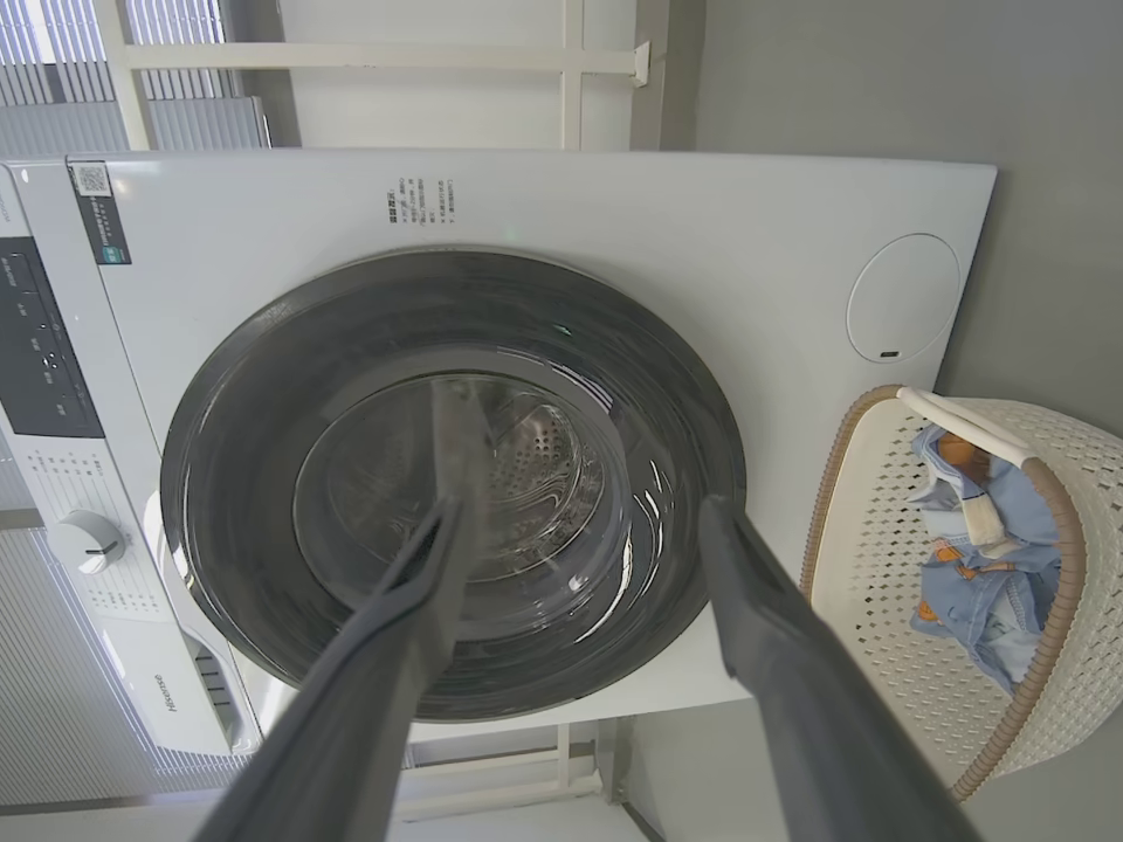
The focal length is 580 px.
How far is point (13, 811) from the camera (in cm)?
152.9
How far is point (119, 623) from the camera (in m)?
0.520
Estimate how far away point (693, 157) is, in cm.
39.7
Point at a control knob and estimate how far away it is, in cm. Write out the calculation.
Position in the image: (87, 540)
Endpoints: (68, 514), (105, 568)
Apparent span = sqrt((105 - 68)^2 + (568 - 514)^2) = 65 px
Actual span: about 5.3 cm
Depth = focal length * actual span / apparent span = 580 * 5.3 / 65 = 47.3 cm
